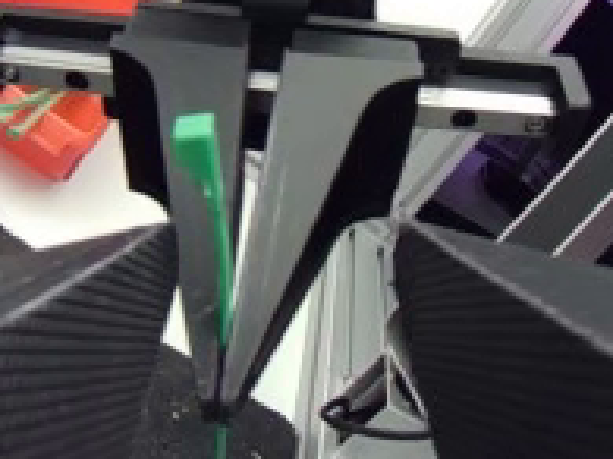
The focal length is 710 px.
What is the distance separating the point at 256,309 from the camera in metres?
0.127

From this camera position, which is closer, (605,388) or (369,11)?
(605,388)

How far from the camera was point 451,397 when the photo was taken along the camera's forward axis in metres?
0.083

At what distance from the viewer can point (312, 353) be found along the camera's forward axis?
1.978ft

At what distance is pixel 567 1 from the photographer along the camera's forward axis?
694 millimetres

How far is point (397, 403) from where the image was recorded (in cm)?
46.5

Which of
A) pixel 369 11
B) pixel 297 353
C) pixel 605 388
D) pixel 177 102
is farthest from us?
pixel 297 353

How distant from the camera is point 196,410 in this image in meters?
0.462

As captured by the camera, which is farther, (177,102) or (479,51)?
(479,51)

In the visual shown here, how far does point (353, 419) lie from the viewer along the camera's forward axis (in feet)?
1.550

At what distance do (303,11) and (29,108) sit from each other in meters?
0.387

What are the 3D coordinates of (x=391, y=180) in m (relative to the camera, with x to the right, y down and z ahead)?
(0.021, -0.012, 0.179)

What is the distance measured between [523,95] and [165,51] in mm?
92

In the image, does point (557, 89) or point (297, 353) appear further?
point (297, 353)

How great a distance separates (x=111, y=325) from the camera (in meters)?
0.076

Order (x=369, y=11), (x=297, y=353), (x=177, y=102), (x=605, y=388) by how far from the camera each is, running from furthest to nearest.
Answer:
(x=297, y=353) → (x=369, y=11) → (x=177, y=102) → (x=605, y=388)

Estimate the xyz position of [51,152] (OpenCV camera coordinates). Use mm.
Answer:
(-200, -55, 536)

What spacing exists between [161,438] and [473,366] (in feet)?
1.253

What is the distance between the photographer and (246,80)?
5.98 inches

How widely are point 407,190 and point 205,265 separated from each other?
2.278 ft

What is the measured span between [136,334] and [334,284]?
1.938 feet

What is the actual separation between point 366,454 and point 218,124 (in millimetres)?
369

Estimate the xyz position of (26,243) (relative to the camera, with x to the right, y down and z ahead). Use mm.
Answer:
(-191, 17, 468)
